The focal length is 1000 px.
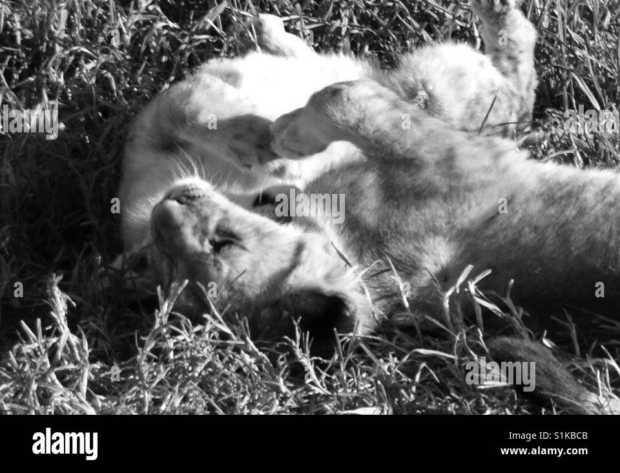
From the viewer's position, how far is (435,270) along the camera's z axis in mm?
3959

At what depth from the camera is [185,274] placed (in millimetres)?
3865

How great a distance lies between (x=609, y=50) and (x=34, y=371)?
3.23 metres

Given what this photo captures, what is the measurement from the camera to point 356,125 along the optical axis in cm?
414

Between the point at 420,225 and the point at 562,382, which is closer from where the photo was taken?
the point at 562,382

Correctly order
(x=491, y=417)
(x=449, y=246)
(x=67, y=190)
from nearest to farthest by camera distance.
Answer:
(x=491, y=417), (x=449, y=246), (x=67, y=190)

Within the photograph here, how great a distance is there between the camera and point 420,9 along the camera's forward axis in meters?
5.41

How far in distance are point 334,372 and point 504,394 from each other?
0.62 meters

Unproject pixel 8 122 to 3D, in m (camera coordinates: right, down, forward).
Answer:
(-1.50, -0.57, 4.96)

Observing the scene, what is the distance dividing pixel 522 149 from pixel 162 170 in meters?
1.68

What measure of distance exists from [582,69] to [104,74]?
8.06 feet

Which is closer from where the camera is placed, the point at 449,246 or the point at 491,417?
the point at 491,417

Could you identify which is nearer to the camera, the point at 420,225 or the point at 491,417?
the point at 491,417

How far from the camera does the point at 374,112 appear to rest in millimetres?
4156

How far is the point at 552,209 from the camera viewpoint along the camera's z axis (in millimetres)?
3924

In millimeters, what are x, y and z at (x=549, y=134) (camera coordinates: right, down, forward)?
(1158, -491, 4820)

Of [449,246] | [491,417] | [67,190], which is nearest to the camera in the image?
[491,417]

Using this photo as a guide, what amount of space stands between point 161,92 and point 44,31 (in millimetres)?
806

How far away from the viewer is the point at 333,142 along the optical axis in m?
4.36

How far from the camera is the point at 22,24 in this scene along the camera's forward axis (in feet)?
17.3

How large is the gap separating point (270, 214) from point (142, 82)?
1.38 m

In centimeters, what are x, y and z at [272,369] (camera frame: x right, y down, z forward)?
(-13, 48, 358)

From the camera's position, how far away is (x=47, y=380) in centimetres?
344
